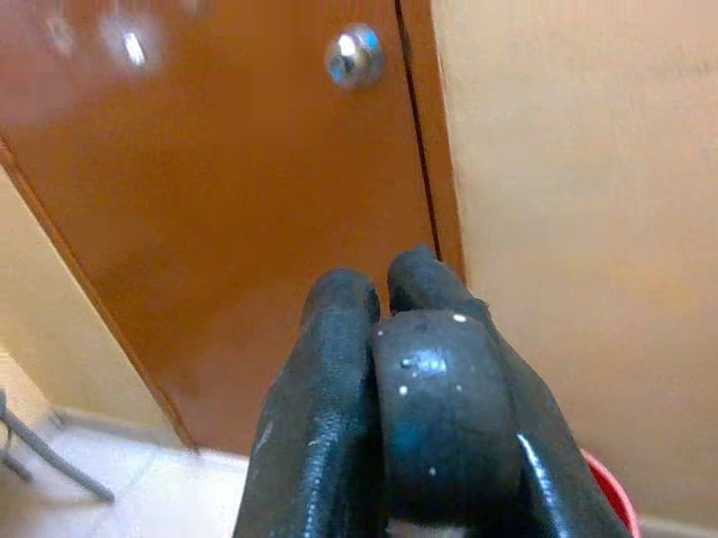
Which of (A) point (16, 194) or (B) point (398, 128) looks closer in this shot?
(B) point (398, 128)

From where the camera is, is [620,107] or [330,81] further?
[330,81]

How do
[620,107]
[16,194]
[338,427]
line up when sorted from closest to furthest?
[338,427]
[620,107]
[16,194]

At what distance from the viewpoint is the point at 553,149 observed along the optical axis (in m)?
0.448

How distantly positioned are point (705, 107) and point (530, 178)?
0.499 ft

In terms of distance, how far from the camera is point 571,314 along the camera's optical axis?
53.8cm

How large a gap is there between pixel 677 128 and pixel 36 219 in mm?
1023

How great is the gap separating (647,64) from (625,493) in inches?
22.81

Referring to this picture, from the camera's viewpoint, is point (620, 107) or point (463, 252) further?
point (463, 252)

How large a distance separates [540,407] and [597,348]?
56.1 centimetres

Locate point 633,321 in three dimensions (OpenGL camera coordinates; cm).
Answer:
(31.2, -6.7, -51.4)

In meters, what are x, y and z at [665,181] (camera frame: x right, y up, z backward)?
(0.288, 0.077, -0.424)

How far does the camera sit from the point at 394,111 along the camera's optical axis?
49.1cm

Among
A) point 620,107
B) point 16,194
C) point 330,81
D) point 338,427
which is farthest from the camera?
point 16,194

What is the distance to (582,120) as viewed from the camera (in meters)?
0.423

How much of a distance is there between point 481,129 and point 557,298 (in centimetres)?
22.1

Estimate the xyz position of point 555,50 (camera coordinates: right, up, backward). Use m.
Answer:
(0.175, 0.188, -0.401)

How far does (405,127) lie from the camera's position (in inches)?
19.54

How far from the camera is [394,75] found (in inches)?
18.49

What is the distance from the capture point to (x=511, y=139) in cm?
46.0

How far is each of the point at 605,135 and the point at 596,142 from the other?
0.010m

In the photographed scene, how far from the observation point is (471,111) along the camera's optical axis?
461 millimetres

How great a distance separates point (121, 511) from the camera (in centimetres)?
116.6
